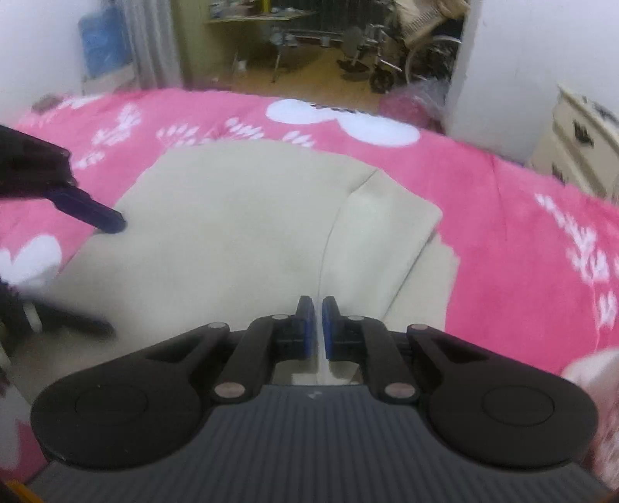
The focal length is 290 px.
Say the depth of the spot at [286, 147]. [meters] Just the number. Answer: 0.205
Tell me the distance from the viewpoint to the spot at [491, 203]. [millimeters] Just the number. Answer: 254
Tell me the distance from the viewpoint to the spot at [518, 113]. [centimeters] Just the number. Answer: 95.1
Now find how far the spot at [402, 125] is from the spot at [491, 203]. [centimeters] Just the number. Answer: 15.8
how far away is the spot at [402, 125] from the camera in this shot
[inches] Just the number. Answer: 13.6
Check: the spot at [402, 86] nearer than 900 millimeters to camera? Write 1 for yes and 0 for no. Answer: 0
